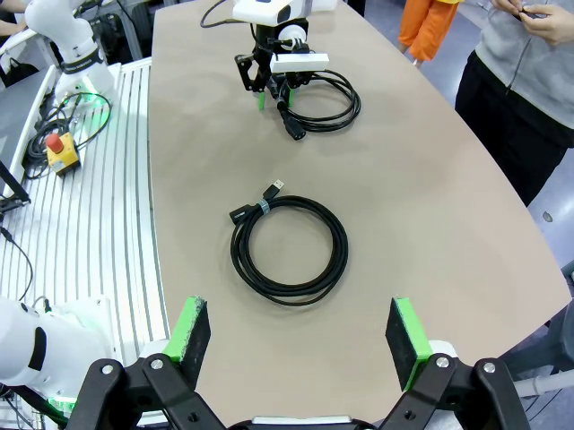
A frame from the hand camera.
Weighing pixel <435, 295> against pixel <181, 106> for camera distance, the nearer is pixel <435, 295>.
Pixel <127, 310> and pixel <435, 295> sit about 0.50 m from each other.
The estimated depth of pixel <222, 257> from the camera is 0.42 m.
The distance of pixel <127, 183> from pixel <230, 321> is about 0.46 m.
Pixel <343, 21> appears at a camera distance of 0.78 m.
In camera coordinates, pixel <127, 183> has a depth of 0.66 m.
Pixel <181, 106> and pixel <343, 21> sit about 0.53 m from each other.
